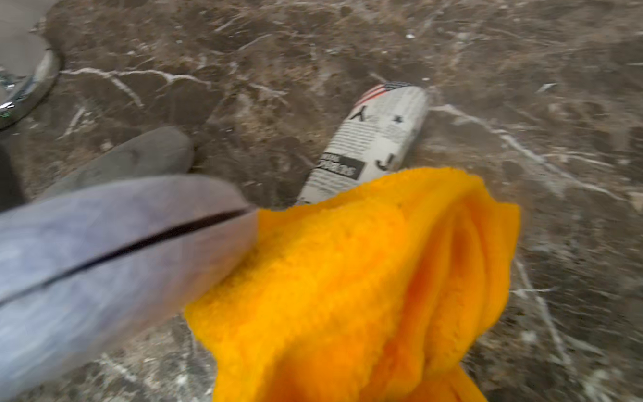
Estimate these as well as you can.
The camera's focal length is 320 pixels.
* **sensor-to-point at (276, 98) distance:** 0.343 metres
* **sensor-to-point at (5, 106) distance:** 0.425 metres
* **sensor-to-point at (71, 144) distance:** 0.389 metres
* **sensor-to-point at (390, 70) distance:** 0.322 metres
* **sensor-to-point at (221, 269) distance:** 0.080 metres
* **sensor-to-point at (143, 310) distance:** 0.064 metres
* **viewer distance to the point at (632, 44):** 0.274 metres
